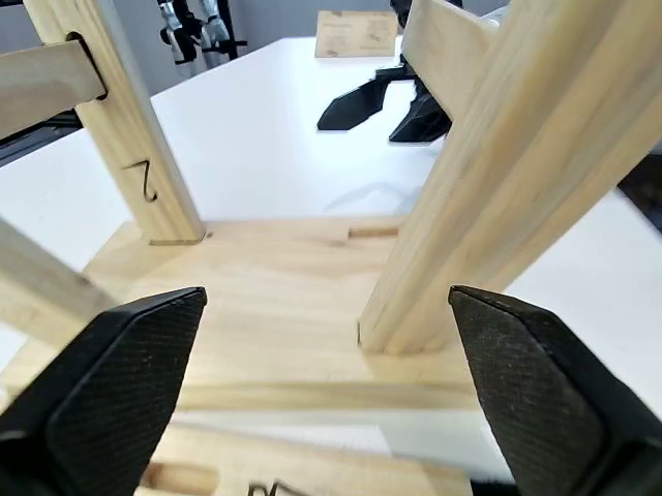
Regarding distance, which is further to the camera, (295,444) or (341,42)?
(341,42)

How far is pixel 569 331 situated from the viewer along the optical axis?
0.212ft

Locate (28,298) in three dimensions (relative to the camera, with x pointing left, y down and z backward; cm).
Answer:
(13.3, 1.2, -13.7)

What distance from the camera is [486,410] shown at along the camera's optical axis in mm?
78

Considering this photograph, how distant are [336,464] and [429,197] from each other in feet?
0.378

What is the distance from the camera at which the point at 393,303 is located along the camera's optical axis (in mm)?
141

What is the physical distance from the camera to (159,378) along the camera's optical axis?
7.4cm

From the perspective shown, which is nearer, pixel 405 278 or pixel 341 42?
pixel 405 278

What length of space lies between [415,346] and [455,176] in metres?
0.096

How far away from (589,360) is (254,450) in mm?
131

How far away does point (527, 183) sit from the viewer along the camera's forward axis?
9.1 cm

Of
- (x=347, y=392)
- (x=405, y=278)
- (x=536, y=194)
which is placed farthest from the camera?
(x=347, y=392)

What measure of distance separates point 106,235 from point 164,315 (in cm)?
25.2

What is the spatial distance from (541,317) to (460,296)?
0.025m

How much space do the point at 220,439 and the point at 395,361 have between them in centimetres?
9.1

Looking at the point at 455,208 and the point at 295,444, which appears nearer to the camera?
the point at 455,208

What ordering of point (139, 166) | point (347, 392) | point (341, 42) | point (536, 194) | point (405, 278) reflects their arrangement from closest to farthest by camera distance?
point (536, 194)
point (405, 278)
point (347, 392)
point (139, 166)
point (341, 42)

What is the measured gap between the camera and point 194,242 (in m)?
0.251

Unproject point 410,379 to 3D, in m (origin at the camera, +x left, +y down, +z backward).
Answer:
(-0.039, 0.054, -0.156)

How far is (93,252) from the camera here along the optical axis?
0.255 m

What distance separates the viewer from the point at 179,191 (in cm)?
22.4

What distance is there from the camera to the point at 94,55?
0.553 feet

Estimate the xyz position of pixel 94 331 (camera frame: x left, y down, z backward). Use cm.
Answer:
(4.7, 1.2, -6.2)
